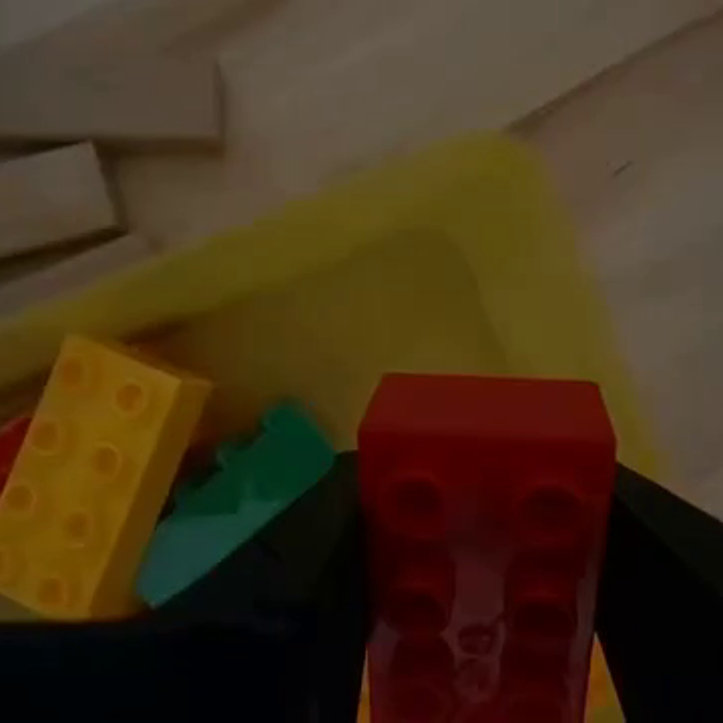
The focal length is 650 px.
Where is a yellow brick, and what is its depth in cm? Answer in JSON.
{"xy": [83, 472], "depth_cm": 15.3}
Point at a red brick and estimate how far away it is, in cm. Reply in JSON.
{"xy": [485, 501], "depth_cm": 8.1}
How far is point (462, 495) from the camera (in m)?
0.081
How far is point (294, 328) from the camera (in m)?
0.206
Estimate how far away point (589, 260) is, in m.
0.220
